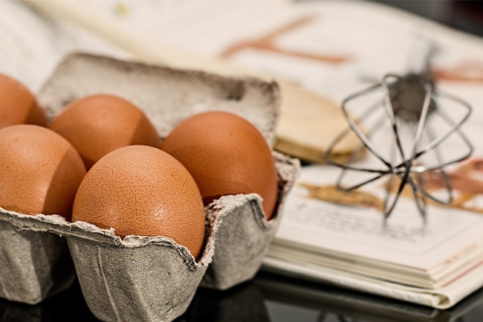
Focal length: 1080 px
Question: Which of these two is further from the camera: the egg carton lid near (162, 92), the metal whisk near (404, 136)?
Answer: The metal whisk.

Question: How far away does the surface at (137, 208) sit from the point where this was shot, in inches?
Answer: 14.7 inches.

Question: The surface at (251, 62) vs the surface at (479, 185): is the first one farther from the camera?
Answer: Yes.

Question: Which is the far one, the surface at (380, 239) or the brown egg near (142, 197)?
Answer: The surface at (380, 239).

Question: How far apart, point to point, are the metal whisk near (404, 136) and the egg carton lid near (162, 92), in inches?
Answer: 7.1 inches.

